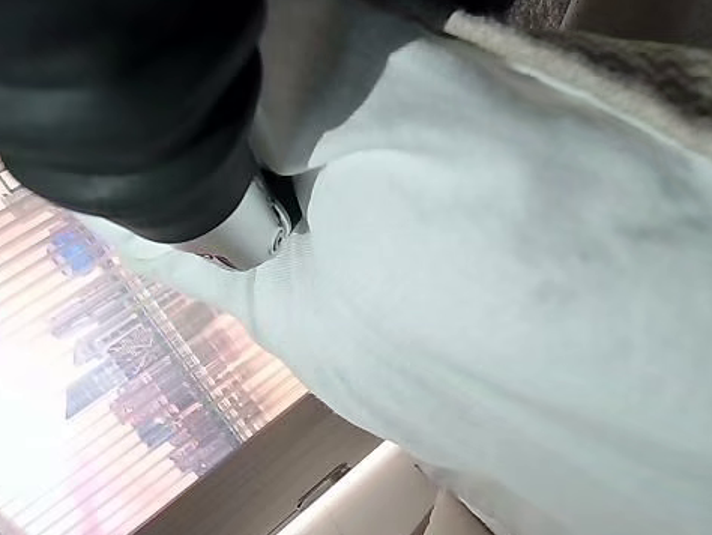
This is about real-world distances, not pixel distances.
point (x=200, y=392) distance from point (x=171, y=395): 0.3 feet
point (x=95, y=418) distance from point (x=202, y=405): 1.0 feet
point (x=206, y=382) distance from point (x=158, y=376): 0.5 feet
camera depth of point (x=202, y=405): 4.7 feet
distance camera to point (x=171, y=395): 4.6 feet
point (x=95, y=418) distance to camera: 4.2 feet
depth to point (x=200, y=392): 4.7 feet
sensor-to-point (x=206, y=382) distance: 4.7 feet
